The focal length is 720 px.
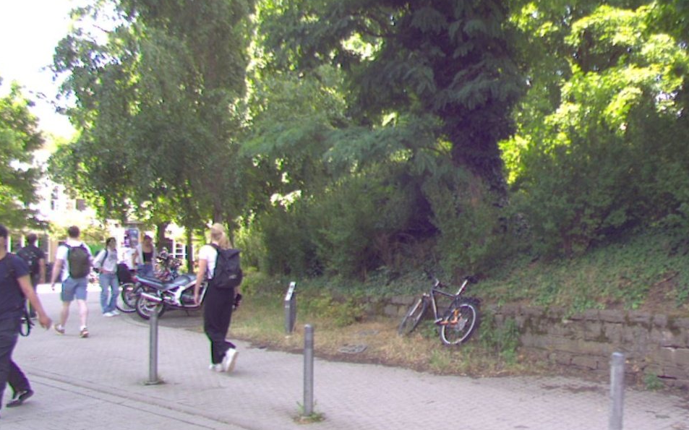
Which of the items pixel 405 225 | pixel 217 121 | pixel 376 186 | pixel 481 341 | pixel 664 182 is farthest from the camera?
pixel 217 121

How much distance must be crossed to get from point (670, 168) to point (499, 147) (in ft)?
11.3

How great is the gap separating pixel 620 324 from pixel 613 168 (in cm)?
340

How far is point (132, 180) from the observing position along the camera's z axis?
52.3 feet

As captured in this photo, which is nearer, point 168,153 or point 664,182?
point 664,182

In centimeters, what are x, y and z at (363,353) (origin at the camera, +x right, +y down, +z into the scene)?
(27, 184, 996)

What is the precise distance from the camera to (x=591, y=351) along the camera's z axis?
7715 millimetres

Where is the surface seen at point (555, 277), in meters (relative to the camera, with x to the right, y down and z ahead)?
(2.76, 0.80, 9.13)

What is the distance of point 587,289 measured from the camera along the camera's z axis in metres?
8.22

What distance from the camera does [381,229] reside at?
13.1m

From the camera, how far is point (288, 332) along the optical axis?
11.5m

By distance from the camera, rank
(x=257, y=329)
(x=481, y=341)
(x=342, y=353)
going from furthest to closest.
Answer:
(x=257, y=329) > (x=342, y=353) > (x=481, y=341)

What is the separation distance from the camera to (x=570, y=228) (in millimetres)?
9297

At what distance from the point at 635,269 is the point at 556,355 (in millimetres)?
1428

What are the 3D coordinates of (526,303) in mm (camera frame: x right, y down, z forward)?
(2310, 1086, 8891)

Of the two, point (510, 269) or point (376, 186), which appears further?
point (376, 186)

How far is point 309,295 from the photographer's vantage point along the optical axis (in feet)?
48.8

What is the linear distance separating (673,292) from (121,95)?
12.0 meters

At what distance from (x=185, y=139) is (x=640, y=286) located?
34.2ft

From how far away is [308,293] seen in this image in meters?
14.7

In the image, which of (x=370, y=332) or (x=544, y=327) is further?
(x=370, y=332)

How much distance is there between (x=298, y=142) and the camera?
33.2 feet

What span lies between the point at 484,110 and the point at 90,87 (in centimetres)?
887
